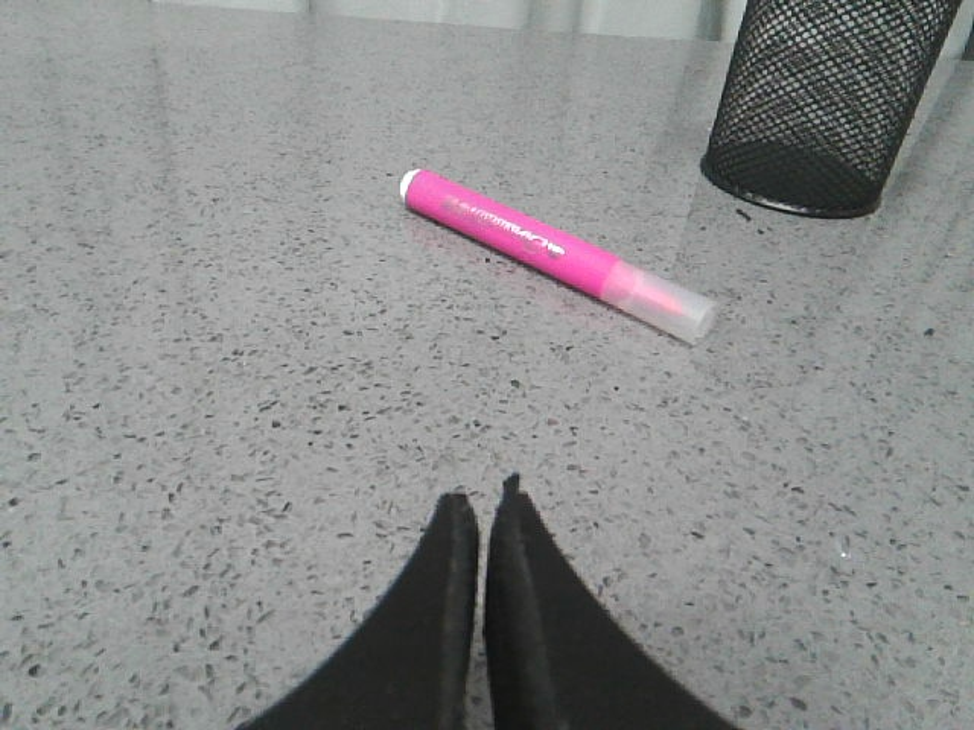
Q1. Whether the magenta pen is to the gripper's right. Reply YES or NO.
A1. YES

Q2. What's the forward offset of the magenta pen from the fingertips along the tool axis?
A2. Close to 15.6 centimeters.

